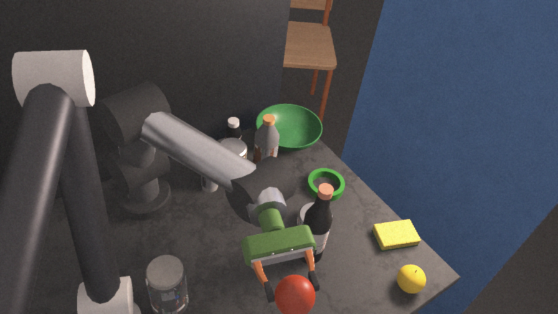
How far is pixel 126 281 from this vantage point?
767 millimetres

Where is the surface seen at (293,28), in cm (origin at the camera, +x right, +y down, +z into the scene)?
(7.5, -68.4, 230.1)

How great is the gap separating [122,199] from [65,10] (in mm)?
432

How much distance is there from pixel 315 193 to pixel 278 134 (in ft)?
0.605

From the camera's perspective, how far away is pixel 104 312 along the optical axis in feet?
2.424

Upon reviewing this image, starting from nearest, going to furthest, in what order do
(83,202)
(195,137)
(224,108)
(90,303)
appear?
(83,202), (90,303), (195,137), (224,108)

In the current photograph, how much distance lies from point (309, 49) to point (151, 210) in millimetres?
1397

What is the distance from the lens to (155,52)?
3.502ft

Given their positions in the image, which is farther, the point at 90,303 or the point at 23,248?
the point at 90,303

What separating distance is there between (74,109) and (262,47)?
76.7 cm

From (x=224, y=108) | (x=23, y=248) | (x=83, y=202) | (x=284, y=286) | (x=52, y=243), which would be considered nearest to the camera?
(x=23, y=248)

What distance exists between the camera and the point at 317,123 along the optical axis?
4.250 ft

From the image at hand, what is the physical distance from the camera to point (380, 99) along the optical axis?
1474 millimetres

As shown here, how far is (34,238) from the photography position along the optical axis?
0.476m

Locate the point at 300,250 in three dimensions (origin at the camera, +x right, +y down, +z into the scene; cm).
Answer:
(3.8, 16.5, 76.0)

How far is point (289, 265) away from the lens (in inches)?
39.07

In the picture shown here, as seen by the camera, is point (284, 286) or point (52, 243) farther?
point (52, 243)

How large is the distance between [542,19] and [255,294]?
2.874 feet

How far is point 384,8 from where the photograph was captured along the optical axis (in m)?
1.323

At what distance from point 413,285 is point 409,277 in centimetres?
1.8

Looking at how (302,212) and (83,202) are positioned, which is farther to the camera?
(302,212)

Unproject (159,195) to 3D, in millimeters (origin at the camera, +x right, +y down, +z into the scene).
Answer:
(-291, 95, 1054)

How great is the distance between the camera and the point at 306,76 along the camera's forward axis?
2805 mm
